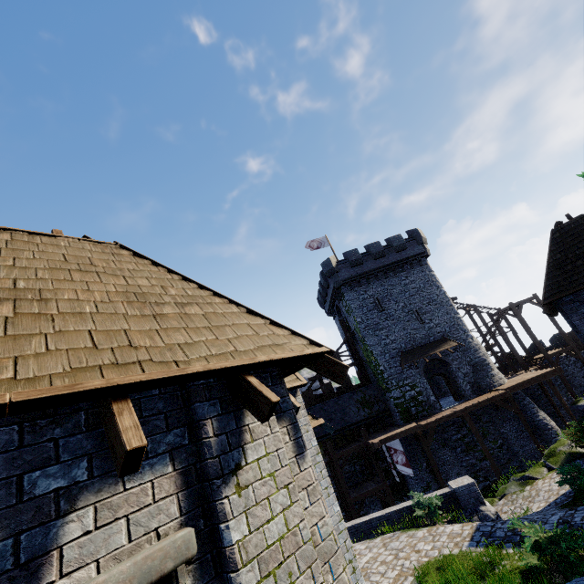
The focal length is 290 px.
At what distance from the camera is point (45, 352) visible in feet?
8.27

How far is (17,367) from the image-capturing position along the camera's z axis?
7.42 feet

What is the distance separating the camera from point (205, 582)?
258 cm

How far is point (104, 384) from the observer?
2.37 metres

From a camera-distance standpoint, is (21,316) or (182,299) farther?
(182,299)

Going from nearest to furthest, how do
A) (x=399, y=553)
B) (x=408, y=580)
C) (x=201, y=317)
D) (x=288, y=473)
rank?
(x=288, y=473), (x=201, y=317), (x=408, y=580), (x=399, y=553)

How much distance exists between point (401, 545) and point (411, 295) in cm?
2269

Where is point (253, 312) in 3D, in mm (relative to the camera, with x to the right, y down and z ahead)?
(-641, 339, 4824)

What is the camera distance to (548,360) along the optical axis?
95.5ft

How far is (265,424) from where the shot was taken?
139 inches

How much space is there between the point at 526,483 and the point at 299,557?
20.0m

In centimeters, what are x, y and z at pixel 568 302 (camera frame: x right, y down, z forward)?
(1250, 48, 1322)

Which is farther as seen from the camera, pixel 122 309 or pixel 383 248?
pixel 383 248

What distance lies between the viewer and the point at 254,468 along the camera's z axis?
3.16m

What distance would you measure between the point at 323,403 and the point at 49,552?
27.3 metres

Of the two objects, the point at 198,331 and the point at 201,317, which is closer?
the point at 198,331

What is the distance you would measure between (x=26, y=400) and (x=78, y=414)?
26.5 inches

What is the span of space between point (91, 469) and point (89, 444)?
20 centimetres

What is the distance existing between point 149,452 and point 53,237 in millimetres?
3997

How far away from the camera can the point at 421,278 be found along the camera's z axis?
30344mm

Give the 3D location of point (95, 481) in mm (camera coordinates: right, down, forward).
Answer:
(-1648, 1587, 2447)

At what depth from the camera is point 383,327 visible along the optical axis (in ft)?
93.6

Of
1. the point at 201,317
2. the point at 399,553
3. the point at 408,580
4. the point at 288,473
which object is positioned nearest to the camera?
the point at 288,473
